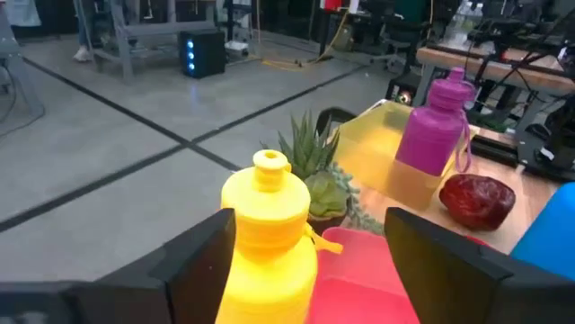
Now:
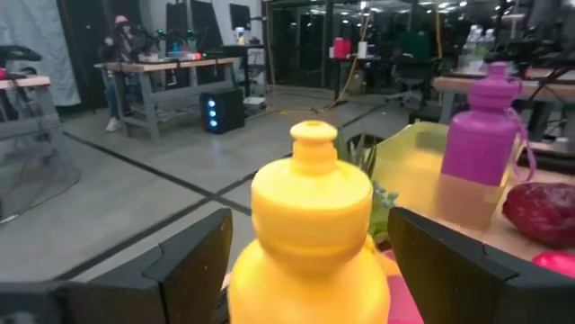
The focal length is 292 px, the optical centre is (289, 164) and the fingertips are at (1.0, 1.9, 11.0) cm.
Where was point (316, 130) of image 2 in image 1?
[272, 162]
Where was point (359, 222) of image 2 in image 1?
[298, 227]
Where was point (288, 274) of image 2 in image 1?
[245, 257]
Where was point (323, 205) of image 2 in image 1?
[272, 217]
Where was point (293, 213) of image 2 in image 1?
[251, 221]
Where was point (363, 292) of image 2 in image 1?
[297, 271]
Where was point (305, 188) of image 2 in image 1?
[260, 201]
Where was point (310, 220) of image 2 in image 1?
[262, 226]
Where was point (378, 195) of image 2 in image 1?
[334, 177]
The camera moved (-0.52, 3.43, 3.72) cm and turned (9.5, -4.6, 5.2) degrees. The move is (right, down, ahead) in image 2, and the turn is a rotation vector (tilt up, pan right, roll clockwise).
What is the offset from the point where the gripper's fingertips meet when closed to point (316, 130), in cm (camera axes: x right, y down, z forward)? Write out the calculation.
In image 1: (272, 162)
Lens distortion: small
Corrected for the turn = (272, 162) rotated by (-9.5, 4.6, -5.2) degrees = (298, 211)
Disparity in y = 211 - 130 = 81 px
Pixels from centre = 211 - 164 = 47 px
Depth = (focal length * move down - pixels from centre * move ahead) / disparity = (292 * 3.43 - 47 * 3.72) / 81 = (1001.56 - 174.84) / 81 = 826.72 / 81 = 10.2 cm
Right of the camera = (x - centre x) * depth / focal length = (316 - 289) * 10.2 / 292 = 0.9 cm
Down from the camera = (y - centre y) * depth / focal length = (130 - 164) * 10.2 / 292 = -1.2 cm
From the fingertips = (right, down, depth) - fingertips = (0.9, -1.2, 10.2) - (1.0, 1.9, 11.0) = (-0.1, -3.1, -0.8) cm
Between the fingers? no
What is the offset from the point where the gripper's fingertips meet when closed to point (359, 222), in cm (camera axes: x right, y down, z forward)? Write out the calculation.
In image 1: (298, 227)
Lens distortion: small
Corrected for the turn = (298, 227) rotated by (-9.5, 4.6, -5.2) degrees = (331, 278)
Disparity in y = 278 - 222 = 56 px
Pixels from centre = 278 - 164 = 114 px
Depth = (focal length * move down - pixels from centre * move ahead) / disparity = (292 * 3.43 - 114 * 3.72) / 56 = (1001.56 - 424.08) / 56 = 577.48 / 56 = 10.3 cm
Right of the camera = (x - centre x) * depth / focal length = (359 - 289) * 10.3 / 292 = 2.5 cm
Down from the camera = (y - centre y) * depth / focal length = (222 - 164) * 10.3 / 292 = 2.0 cm
From the fingertips = (right, down, depth) - fingertips = (2.5, 2.0, 10.3) - (1.0, 1.9, 11.0) = (1.5, 0.1, -0.7) cm
Between the fingers? yes
